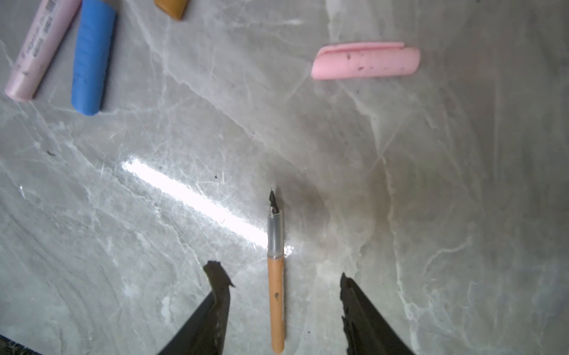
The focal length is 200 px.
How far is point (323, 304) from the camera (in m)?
0.157
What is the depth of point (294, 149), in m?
0.131
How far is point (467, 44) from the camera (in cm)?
11.7
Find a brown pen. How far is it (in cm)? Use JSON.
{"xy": [276, 295], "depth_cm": 14.3}
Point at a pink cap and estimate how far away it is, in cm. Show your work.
Pixel: (366, 61)
Edge pixels: (313, 62), (421, 57)
Apparent span = √((421 − 313)² + (62 − 57)²) = 108 px
Real span ≈ 5.8 cm
Distance from the camera = focal length × real span / apparent span = 200 × 5.8 / 108 = 10.7 cm
